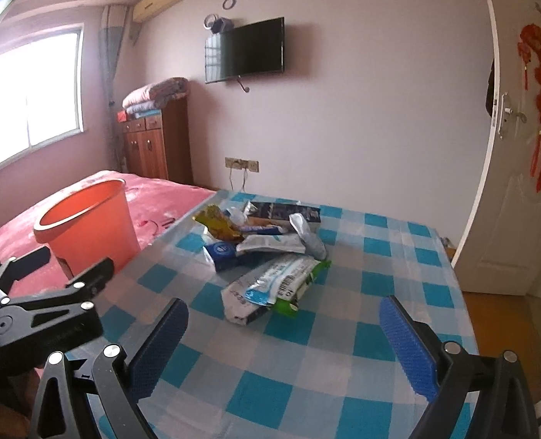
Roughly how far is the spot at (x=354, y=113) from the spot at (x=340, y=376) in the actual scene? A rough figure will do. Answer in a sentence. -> Taking depth into account, the spot at (x=354, y=113) and the spot at (x=340, y=376) are 1466 millimeters apart.
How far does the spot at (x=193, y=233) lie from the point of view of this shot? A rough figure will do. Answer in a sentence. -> Measured from the camera, the spot at (x=193, y=233) is 476 millimeters away.
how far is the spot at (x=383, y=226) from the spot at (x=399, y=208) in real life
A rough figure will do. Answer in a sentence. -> The vector from the spot at (x=399, y=208) to the spot at (x=383, y=226) has a length of 1096 millimeters.
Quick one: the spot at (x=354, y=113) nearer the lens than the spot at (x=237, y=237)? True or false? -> False.
